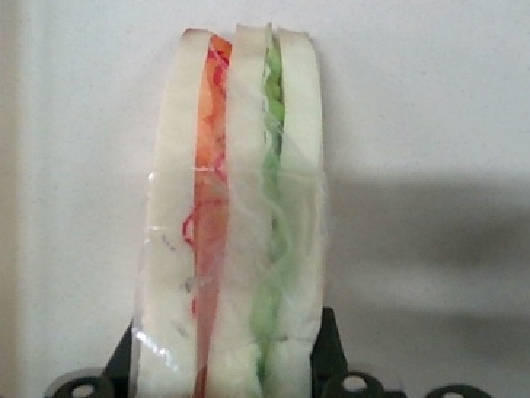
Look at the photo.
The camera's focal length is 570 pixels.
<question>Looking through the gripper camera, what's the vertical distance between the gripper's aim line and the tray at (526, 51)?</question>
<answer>up: 7.3 cm</answer>
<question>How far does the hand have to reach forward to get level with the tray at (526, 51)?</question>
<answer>4.5 cm</answer>
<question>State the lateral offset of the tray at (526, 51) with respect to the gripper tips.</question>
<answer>right: 10.2 cm</answer>
